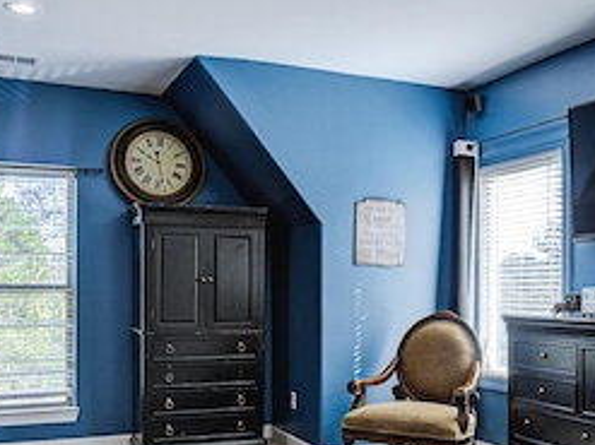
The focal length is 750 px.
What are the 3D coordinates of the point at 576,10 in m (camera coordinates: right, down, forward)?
(1.45, -1.08, 4.01)

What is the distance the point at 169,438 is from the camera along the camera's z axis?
16.3 ft

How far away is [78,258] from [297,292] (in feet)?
5.12

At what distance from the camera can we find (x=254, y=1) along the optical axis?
3.89m

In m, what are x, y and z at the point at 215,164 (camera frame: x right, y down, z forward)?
(-0.61, -0.41, 5.72)

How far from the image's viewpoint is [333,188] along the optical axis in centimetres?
507

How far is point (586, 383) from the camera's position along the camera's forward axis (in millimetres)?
3597

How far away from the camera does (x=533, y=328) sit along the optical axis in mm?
3994

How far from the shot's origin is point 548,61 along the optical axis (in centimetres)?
478

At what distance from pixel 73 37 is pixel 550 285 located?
10.6ft

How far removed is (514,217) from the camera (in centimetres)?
508

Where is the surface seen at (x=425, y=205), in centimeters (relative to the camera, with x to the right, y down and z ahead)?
(91, -10, 536)

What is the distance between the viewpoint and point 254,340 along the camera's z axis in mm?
5253

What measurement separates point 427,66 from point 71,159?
8.22ft

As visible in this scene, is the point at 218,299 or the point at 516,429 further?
the point at 218,299

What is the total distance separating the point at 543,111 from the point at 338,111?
1.31m

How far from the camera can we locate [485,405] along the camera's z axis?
507 cm

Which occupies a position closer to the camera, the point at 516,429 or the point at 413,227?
the point at 516,429

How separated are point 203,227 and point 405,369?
1669 mm

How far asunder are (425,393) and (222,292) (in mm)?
1544
